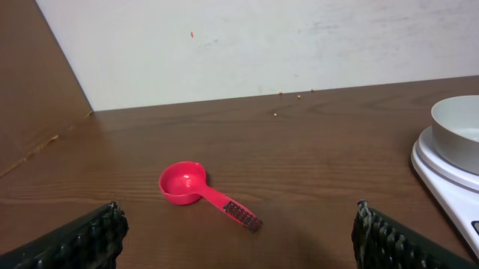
Tell me the sideways offset of the handle at (x=235, y=210) relative to the end effector. (in centimeters) Tell me briefly. -> 0.7 cm left.
how far till the fingertips are even with the handle at (x=235, y=210)
(in centimeters) Tell me briefly. -> Approx. 15.2 cm.
What is the current distance between the fingertips and the white scale at (x=451, y=183)? (in centimeters) Tell me briefly. -> About 28.8 cm straight-line.
Relative to where the hand is now, is the bowl at (x=454, y=112) left or right? Tell me briefly. -> Right!
Under 40 cm from my fingertips to the red scoop at (x=182, y=182)? Write 1 for yes and 0 for no. -> 1
Advance the TCP 48 cm along its approach direction: would it remain short of the bowl at (x=454, y=112)? Write 1 for yes and 0 for no. -> 0
